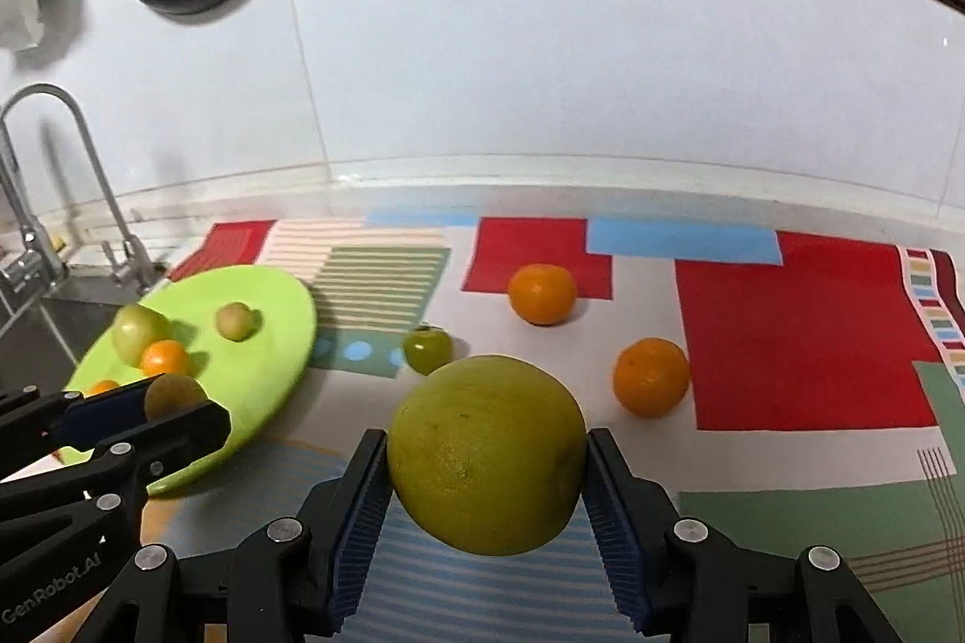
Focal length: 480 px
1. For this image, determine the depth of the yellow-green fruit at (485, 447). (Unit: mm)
99mm.
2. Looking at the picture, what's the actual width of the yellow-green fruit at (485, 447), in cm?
4.7cm.
